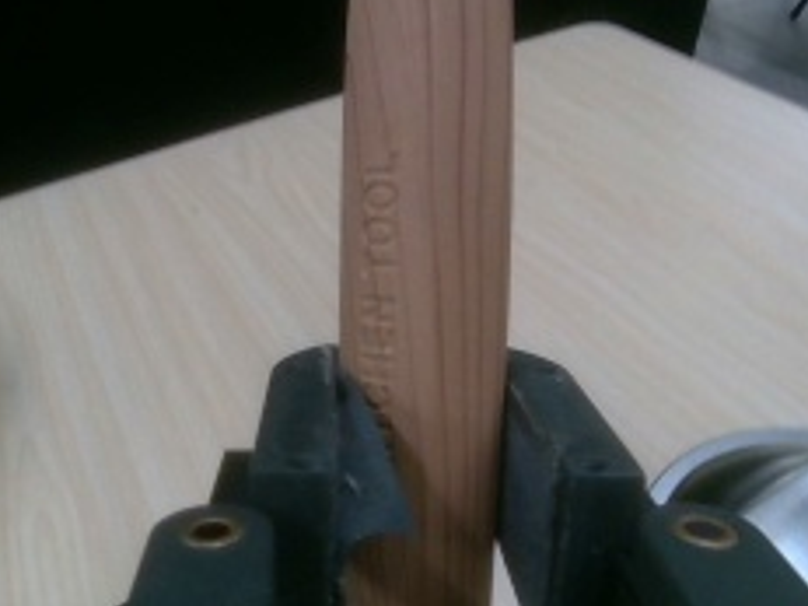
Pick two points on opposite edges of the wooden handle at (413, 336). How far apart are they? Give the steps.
Physical size ≈ 2.0 cm
Edge pixels: (341, 334), (505, 339)
Apparent size = sqrt((505 - 341)^2 + (339 - 334)^2) = 164 px
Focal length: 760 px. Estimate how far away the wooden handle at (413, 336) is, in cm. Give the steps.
Distance from the camera = focal length * physical size / apparent size = 760 * 2.0 / 164 = 9.3 cm
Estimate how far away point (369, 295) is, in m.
0.09
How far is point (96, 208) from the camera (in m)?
0.50
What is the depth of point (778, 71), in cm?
204.9
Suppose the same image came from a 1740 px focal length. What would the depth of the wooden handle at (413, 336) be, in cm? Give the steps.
Distance from the camera = focal length * physical size / apparent size = 1740 * 2.0 / 164 = 21.2 cm
